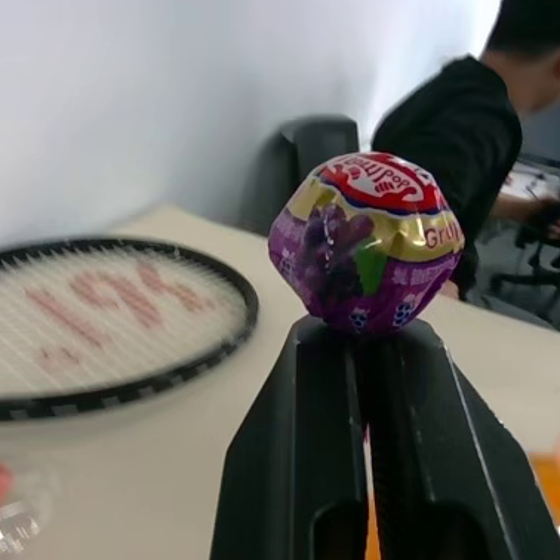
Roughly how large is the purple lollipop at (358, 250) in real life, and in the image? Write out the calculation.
True size ≈ 2.9 cm
Edge pixels: (310, 313), (423, 169)
Apparent size = √((423 − 310)² + (313 − 169)²) = 183 px
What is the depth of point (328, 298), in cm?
8.2
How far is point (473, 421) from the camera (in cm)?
7.0
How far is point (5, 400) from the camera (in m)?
0.393
